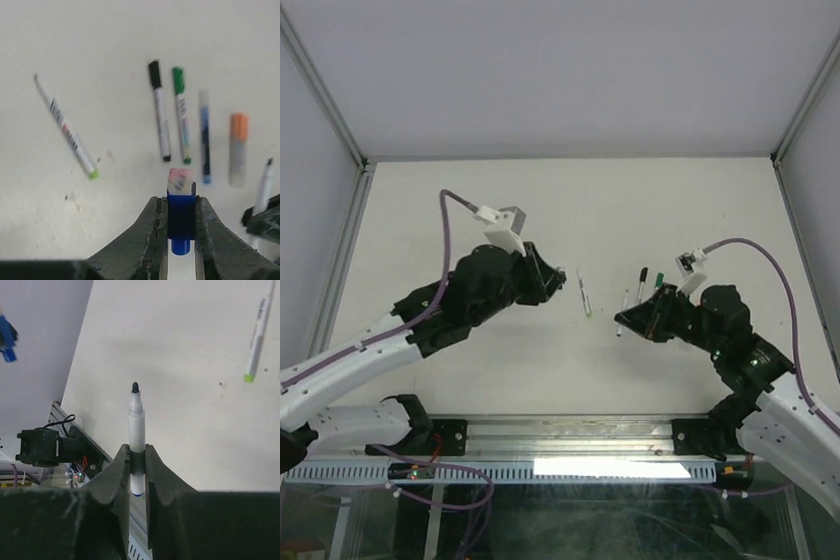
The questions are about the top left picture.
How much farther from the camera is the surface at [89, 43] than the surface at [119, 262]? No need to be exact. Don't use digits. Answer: thirty-six centimetres
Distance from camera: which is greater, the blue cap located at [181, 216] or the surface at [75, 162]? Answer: the surface at [75, 162]
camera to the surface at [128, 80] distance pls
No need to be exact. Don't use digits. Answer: forty-five centimetres
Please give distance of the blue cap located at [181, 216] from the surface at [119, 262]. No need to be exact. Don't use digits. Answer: six centimetres
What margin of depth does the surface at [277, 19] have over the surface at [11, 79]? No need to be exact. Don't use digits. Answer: twenty-six centimetres
